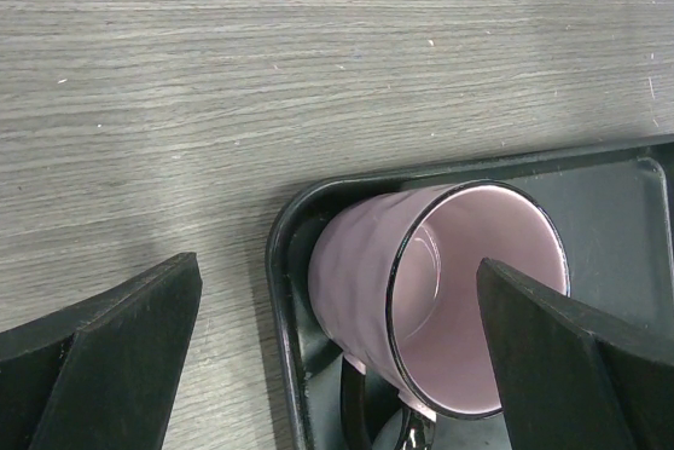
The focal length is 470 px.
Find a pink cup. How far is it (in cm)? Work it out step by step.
Pixel: (396, 260)
Edge pixels: (415, 190), (473, 417)
Span in pixels = sqrt((473 - 415)^2 + (417 - 190)^2) = 234 px
Physical span: about 8.6 cm
Depth = focal length * physical span / span in pixels = 470 * 8.6 / 234 = 17.3 cm
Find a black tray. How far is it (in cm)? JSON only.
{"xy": [627, 203], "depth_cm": 34.5}
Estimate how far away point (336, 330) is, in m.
0.204
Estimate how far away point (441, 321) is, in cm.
24.7
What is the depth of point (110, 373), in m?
0.092
